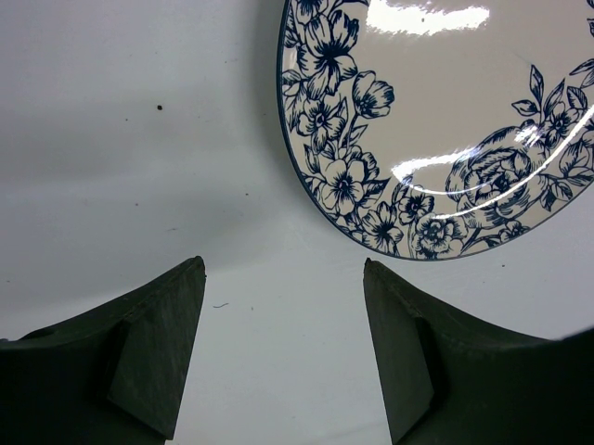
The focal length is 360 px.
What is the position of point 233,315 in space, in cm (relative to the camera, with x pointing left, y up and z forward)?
(4.5, -6.2, 24.2)

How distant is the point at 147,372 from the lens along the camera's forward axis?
9.2 cm

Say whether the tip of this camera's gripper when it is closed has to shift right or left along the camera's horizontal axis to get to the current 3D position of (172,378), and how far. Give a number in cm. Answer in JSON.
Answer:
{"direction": "left", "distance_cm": 3.3}

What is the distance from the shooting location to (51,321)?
21.3 centimetres

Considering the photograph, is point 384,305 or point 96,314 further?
point 384,305

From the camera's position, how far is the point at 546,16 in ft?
0.610

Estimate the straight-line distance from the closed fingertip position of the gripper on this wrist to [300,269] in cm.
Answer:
8.8

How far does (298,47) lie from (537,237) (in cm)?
23.0

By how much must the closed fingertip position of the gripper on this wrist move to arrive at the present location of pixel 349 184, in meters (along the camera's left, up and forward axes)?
(-0.033, 0.039, 0.050)

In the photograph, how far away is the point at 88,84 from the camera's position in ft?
0.526

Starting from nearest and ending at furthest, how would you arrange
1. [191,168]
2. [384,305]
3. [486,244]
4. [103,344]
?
[103,344]
[384,305]
[191,168]
[486,244]

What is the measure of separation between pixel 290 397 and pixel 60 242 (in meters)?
0.207

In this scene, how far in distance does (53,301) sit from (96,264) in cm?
3.6

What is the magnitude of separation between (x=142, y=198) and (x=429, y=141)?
0.159 meters

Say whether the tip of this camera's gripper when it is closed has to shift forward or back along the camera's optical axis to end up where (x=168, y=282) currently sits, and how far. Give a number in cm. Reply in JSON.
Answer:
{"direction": "back", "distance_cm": 3.4}

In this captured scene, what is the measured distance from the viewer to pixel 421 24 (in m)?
0.173

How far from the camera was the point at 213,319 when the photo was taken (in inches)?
9.44

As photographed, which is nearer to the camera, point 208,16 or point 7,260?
point 208,16

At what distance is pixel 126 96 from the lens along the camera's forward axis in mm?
166

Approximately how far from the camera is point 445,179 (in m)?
0.217

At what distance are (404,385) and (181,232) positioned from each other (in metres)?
0.149

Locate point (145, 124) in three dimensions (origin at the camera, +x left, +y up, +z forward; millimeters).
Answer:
(74, 47, 173)

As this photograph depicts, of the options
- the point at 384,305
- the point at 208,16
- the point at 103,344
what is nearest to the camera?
the point at 103,344

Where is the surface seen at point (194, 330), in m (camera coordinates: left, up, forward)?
(0.039, -0.040, 0.135)

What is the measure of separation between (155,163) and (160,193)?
16 millimetres

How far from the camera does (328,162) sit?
188 mm
